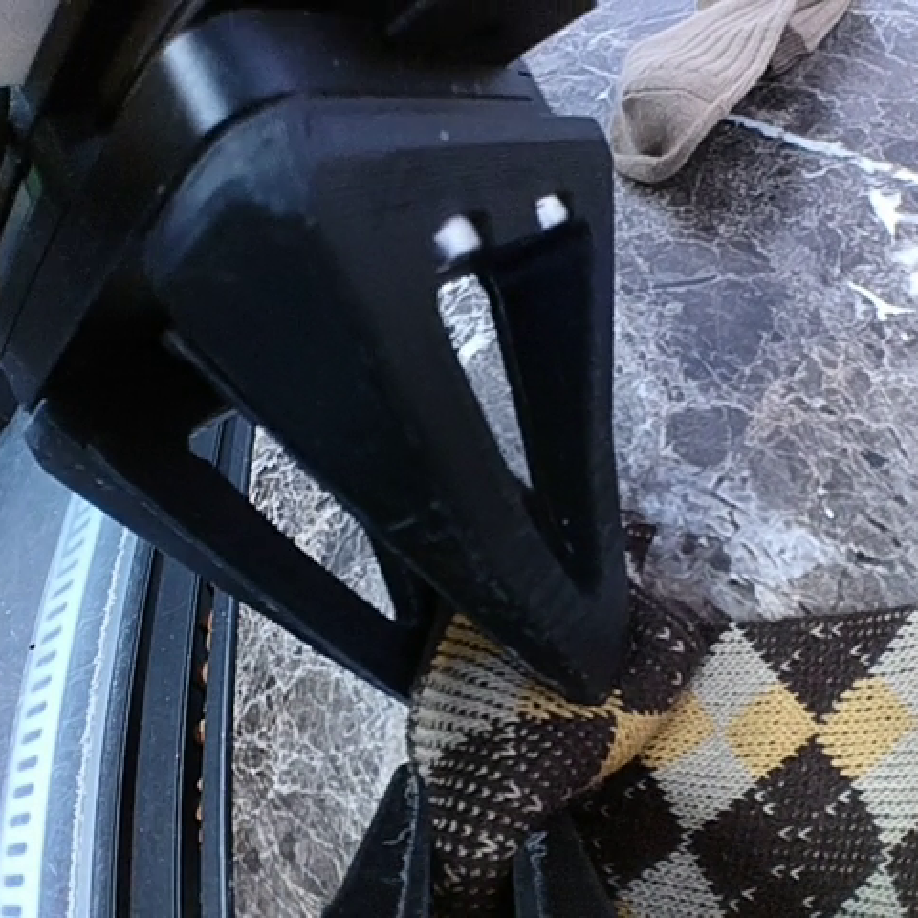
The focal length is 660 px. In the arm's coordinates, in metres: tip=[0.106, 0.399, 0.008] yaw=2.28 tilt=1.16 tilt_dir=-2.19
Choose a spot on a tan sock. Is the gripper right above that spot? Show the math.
Tan sock: at (718, 65)
Going straight down, the gripper lands at: (472, 792)
Gap right in the picture ≈ 0.089 m
Gap up in the picture ≈ 0.176 m
Picture right, in the arm's axes = (cos(yaw), sin(yaw)) = (cos(2.28), sin(2.28)) = (-0.651, 0.759)
Picture up, in the arm's axes = (-sin(yaw), cos(yaw)) = (-0.759, -0.651)
Move = gap right × picture right + gap up × picture up = 0.089 × (-0.651, 0.759) + 0.176 × (-0.759, -0.651) = (-0.192, -0.047) m
New position = tip + move = (0.106, 0.399) + (-0.192, -0.047) = (-0.086, 0.352) m
Distance to move = √((-0.192)² + (-0.047)²) = 0.198 m
Lined up (within 0.02 m)? 0.198 ≥ 0.02, so no
